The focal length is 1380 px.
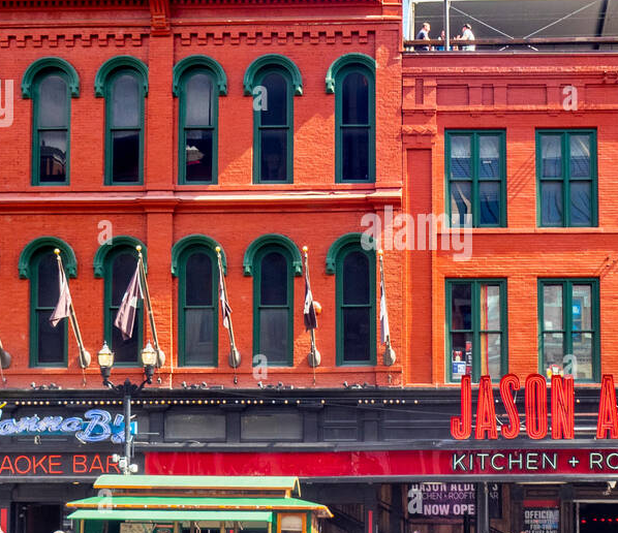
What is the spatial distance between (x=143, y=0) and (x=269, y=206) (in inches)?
230

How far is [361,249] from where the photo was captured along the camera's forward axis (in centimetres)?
3238

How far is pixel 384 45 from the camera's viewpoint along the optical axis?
3274cm

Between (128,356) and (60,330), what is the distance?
1.75m

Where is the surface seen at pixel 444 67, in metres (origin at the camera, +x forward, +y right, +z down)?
(32.72, 3.23, -4.74)

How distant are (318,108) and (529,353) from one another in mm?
7624

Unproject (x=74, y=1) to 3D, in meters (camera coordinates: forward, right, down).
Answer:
(33.58, -5.57, -6.34)

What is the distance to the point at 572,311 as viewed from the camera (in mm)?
31951

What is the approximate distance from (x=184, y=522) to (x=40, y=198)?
10379 mm

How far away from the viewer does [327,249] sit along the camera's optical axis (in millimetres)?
32259

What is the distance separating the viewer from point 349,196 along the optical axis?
106 ft

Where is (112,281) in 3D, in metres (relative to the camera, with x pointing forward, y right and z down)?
(32.93, -4.62, 0.36)

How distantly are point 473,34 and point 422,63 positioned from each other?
35.1 ft

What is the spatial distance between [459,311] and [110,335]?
817cm

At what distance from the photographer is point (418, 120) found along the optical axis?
1283 inches

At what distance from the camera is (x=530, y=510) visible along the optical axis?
34.0 m

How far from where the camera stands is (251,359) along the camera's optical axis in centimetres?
3205

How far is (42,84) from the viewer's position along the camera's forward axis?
111 ft
